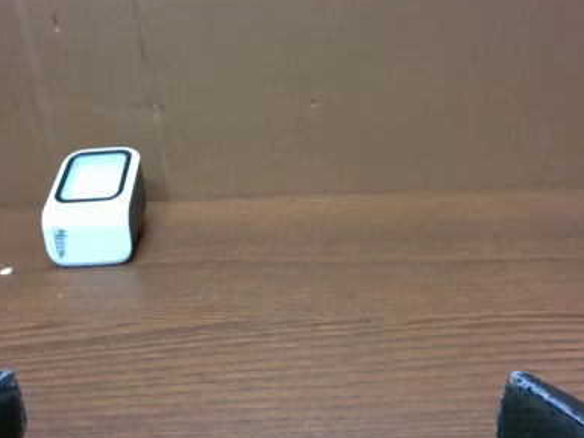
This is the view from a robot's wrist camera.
Operator: What depth would a depth sensor at the camera report for point x=226, y=3 (cm)?
Robot: 54.5
Operator: Distance of point x=266, y=8 from camera < 30 cm?
Robot: No
Operator: please estimate depth for point x=9, y=155
Report lengths in cm.
Robot: 62.4
Operator: How long would a straight line from point x=565, y=406 to point x=9, y=155 be (cm)?
Robot: 69.5
Operator: Please tell me the depth of point x=21, y=431 as seen from the camera. Report lengths in cm.
Robot: 9.3
Operator: From this vantage point, how far off is point x=565, y=406 (cm)?
Robot: 7.9
Operator: What depth does the camera see point x=299, y=341 at (cm)?
Robot: 38.4
